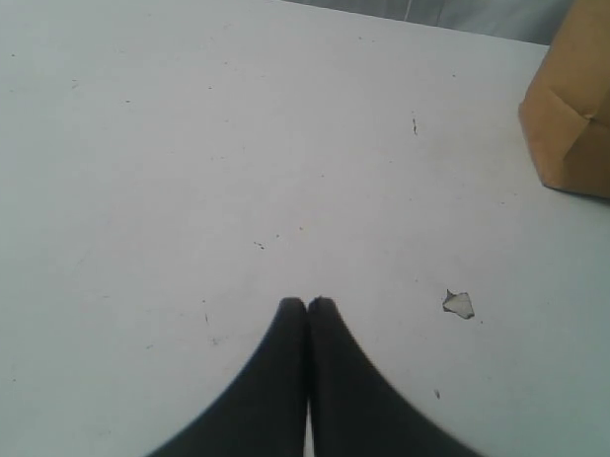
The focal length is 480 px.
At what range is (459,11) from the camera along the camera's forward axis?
2.388 feet

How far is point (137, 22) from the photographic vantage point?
53.8cm

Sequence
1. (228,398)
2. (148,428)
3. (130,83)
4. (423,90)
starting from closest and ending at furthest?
(228,398) → (148,428) → (130,83) → (423,90)

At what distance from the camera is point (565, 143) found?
39.7 cm

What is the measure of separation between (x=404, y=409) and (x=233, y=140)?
14.24 inches

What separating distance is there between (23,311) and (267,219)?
0.161m

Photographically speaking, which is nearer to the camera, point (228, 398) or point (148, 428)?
point (228, 398)

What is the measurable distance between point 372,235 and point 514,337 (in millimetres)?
112

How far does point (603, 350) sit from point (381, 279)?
0.143 meters

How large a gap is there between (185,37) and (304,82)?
0.149m

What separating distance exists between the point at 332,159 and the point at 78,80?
246 millimetres

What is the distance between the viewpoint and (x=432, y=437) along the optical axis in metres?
0.066

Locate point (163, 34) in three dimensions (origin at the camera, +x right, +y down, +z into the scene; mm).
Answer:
(-156, -214, 526)

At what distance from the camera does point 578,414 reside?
28.2 centimetres

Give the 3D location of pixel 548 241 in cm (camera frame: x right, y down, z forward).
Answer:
(18.7, 1.0, 37.9)

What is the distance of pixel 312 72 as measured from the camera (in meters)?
0.513

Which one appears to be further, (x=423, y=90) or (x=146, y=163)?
(x=423, y=90)

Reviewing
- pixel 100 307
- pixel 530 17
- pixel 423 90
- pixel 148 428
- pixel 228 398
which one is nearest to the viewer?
pixel 228 398

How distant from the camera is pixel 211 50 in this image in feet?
1.692

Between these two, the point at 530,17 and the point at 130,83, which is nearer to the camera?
the point at 130,83

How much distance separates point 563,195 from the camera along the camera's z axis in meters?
0.420

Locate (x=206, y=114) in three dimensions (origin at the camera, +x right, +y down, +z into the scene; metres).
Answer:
(-0.089, -0.104, 0.435)

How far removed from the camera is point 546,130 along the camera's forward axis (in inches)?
16.80
